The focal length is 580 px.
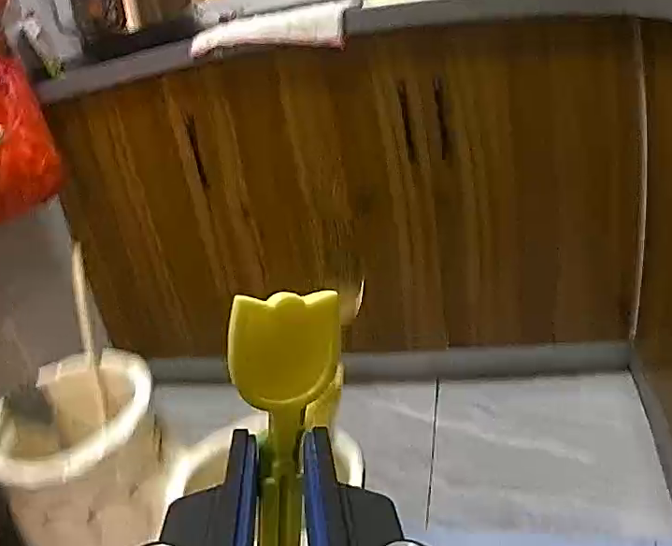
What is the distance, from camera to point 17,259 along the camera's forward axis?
103.2 centimetres

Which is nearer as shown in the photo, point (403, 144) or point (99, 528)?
point (99, 528)

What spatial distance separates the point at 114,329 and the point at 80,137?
486 millimetres

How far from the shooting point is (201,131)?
41.75 inches

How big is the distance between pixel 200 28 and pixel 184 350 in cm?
75.7

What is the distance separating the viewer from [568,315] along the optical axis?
3.664 feet

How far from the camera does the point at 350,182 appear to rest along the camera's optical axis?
1067mm

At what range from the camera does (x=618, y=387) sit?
1.13m

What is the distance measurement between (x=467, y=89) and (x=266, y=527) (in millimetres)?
949

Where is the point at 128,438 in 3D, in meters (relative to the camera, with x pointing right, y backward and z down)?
(-0.080, -0.207, 0.064)

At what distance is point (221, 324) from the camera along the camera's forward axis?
126.9cm

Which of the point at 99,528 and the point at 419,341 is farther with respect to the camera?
the point at 419,341

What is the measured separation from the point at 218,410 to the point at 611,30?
113.7 centimetres

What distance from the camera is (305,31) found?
3.001 ft

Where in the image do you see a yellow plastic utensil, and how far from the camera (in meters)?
(281, 351), 0.113 meters

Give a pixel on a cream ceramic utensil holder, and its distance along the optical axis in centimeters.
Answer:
(76, 472), 19.1 centimeters

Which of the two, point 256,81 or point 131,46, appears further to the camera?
point 131,46

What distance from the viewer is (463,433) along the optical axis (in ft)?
3.62

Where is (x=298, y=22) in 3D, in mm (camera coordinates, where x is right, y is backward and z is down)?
(-55, -915, -426)
